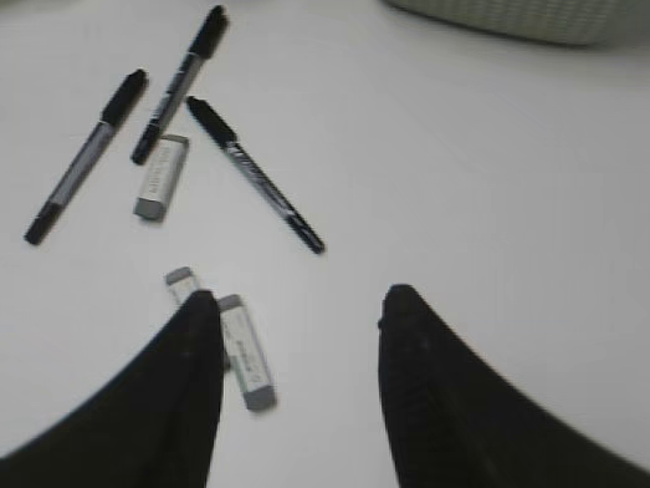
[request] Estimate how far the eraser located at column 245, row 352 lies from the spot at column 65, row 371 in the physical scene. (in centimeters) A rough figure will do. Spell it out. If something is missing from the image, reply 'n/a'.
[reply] ten centimetres
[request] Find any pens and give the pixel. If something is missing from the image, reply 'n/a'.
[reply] column 247, row 169
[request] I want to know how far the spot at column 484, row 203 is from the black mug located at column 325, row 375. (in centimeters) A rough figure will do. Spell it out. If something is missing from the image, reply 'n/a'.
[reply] n/a
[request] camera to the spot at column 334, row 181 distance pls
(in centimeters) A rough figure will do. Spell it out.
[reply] thirty-eight centimetres
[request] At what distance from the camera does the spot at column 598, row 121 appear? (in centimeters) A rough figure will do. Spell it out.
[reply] thirty-nine centimetres
